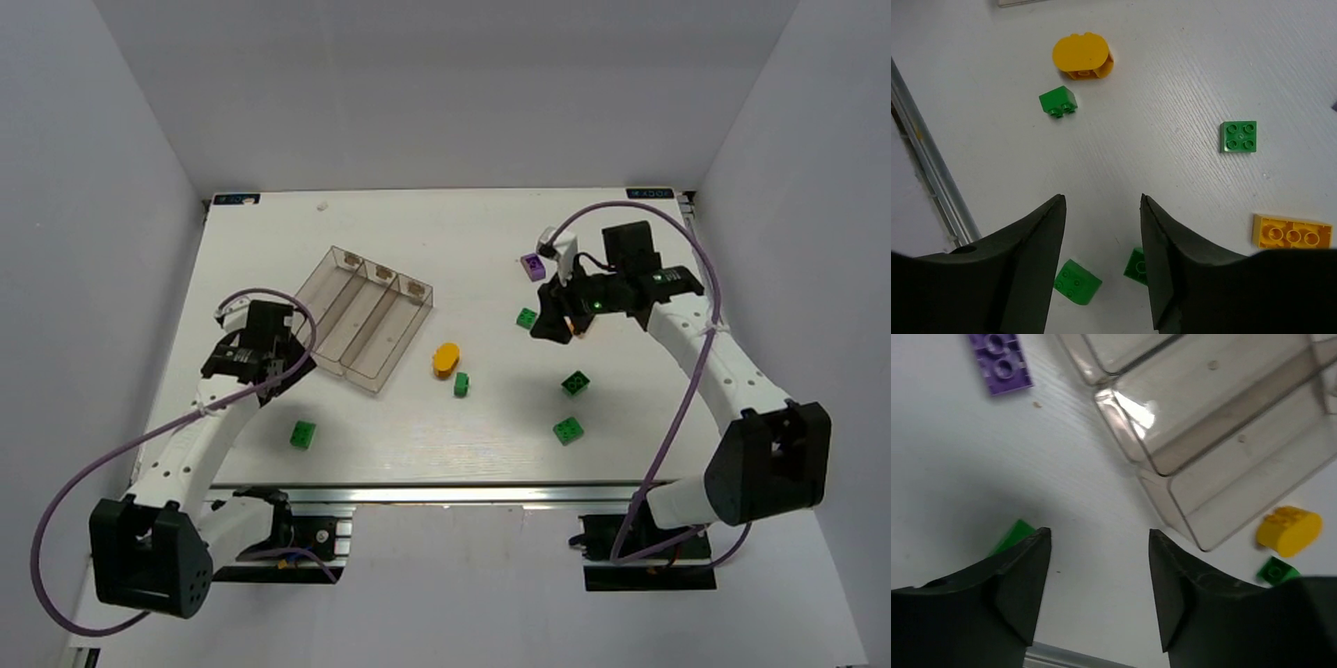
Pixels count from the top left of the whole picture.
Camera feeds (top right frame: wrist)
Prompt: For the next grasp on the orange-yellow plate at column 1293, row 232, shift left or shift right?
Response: right

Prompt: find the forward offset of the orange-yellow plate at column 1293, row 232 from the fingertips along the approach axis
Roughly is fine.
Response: 4 centimetres

